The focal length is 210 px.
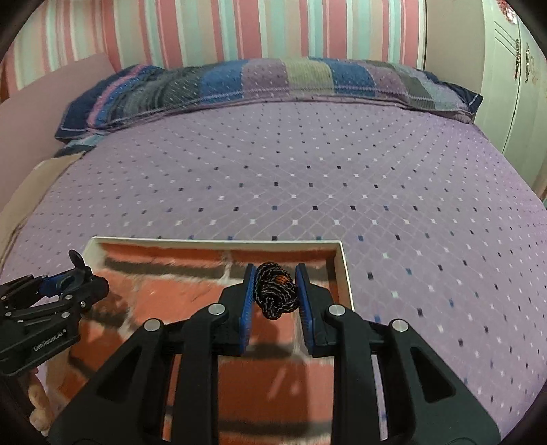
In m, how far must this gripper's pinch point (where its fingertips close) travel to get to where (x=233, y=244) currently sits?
0.094

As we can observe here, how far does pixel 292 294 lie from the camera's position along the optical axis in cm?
10.8

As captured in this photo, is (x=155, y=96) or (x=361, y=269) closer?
(x=361, y=269)

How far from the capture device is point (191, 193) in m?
0.322

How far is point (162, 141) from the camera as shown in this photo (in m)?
0.509

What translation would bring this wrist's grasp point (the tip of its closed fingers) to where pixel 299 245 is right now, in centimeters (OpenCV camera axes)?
(2.5, -1.0, 7.9)

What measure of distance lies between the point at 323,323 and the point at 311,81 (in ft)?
2.530

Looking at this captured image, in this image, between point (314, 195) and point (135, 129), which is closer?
point (314, 195)

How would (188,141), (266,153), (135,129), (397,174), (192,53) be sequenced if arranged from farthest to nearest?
(192,53) > (135,129) > (188,141) > (266,153) > (397,174)

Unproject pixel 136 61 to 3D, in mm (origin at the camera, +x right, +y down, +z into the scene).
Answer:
(-988, -1136, 964)

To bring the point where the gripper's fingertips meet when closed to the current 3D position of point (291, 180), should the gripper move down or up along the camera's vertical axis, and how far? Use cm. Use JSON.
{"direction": "up", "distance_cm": 9.6}

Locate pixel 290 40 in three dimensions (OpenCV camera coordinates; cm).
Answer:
(10.4, -107.8, 94.7)

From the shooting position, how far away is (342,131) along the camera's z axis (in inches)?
18.24

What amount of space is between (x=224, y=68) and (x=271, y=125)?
17.65 inches

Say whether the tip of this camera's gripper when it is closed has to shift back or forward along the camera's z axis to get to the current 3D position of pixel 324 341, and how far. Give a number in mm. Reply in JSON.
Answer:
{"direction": "back", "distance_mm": 68}

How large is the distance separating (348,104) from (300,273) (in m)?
0.713

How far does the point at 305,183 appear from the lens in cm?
31.9

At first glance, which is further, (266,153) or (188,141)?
(188,141)

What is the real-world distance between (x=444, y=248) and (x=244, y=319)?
0.938ft

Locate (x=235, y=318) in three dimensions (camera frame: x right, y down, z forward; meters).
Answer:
(-0.014, 0.038, 0.072)

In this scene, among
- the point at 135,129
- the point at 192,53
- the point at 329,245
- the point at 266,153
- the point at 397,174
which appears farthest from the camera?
the point at 192,53

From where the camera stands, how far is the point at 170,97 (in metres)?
0.660

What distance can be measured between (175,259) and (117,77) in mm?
1391

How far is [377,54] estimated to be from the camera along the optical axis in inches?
36.60

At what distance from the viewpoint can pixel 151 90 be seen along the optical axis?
683 millimetres

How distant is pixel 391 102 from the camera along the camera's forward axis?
0.635 meters

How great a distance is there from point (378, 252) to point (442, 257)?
10.0 centimetres
